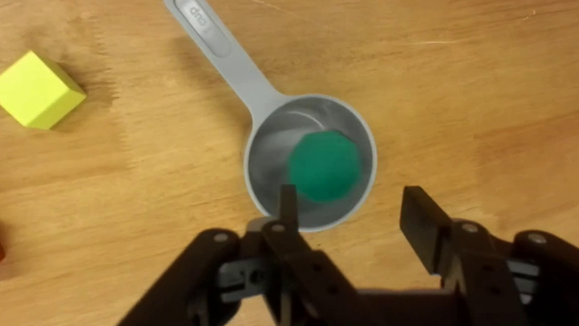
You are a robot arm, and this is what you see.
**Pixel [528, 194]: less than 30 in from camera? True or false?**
true

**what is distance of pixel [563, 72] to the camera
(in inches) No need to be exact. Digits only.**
13

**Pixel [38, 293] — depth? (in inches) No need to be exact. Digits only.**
10

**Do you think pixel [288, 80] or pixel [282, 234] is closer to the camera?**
pixel [282, 234]

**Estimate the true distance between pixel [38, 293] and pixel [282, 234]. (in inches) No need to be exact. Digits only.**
9

